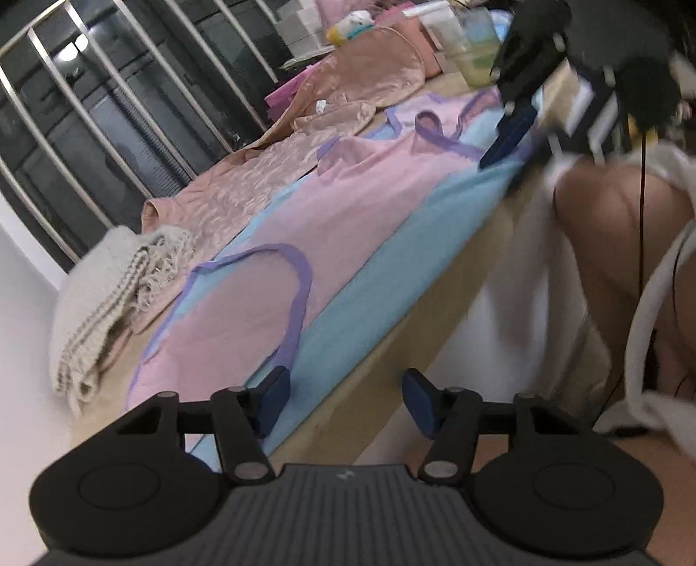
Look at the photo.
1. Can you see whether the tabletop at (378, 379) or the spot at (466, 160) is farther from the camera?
spot at (466, 160)
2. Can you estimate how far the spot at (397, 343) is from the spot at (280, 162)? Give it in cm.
50.3
